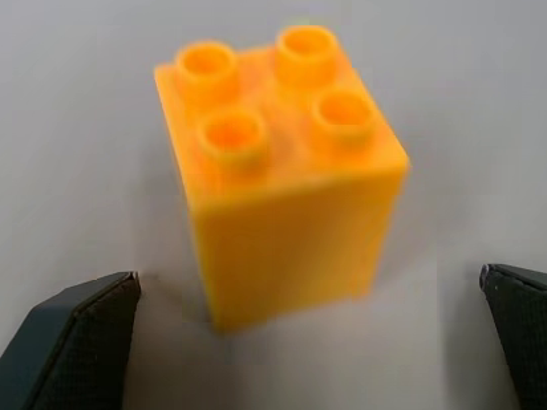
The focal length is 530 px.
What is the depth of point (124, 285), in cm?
9.6
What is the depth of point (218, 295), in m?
0.089
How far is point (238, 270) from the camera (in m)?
0.086
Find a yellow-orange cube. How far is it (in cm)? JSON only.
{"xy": [280, 171], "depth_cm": 7.8}
